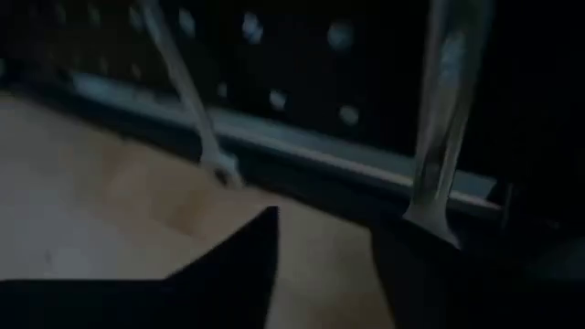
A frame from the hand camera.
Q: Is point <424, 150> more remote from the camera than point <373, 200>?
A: no
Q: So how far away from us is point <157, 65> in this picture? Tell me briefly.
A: 15.1 centimetres or so.
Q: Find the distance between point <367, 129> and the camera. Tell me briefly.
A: The camera is 11.1 centimetres from point <367, 129>.
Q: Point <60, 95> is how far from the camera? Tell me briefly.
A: 26.0 centimetres, roughly.
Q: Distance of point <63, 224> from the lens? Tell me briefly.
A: Its depth is about 19.3 centimetres.
